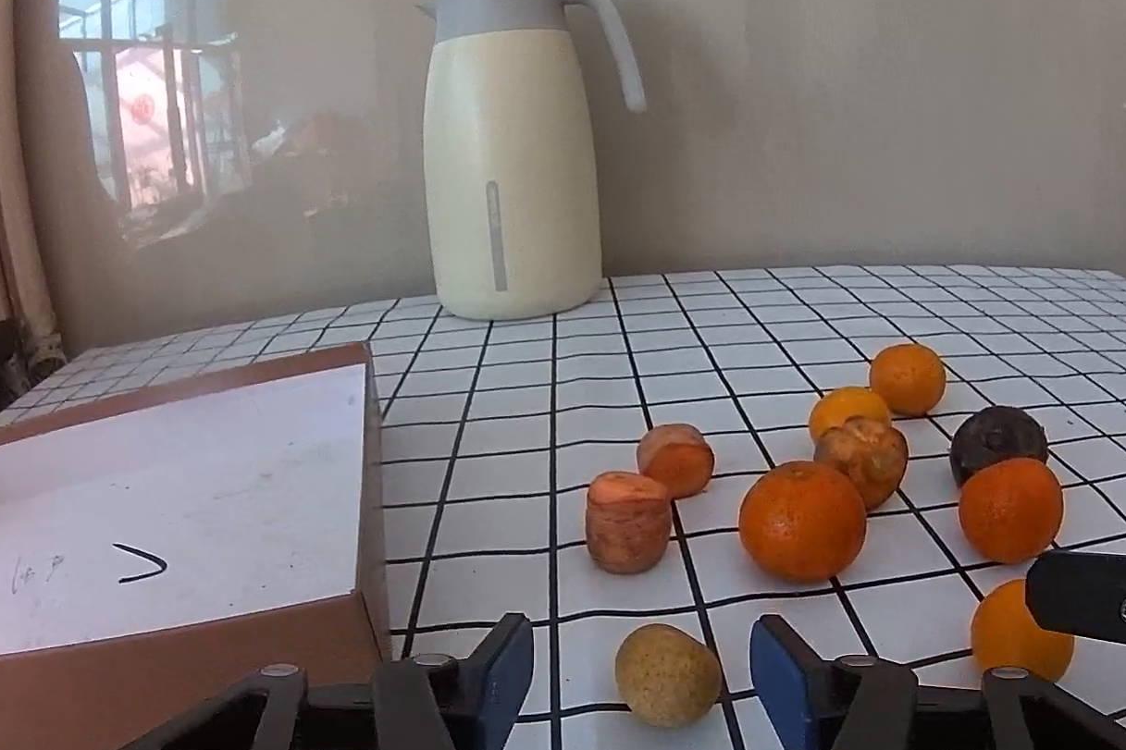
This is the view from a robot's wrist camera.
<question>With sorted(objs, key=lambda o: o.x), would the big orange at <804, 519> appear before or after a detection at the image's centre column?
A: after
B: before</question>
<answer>A: after</answer>
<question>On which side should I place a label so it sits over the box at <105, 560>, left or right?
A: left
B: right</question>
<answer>A: left</answer>
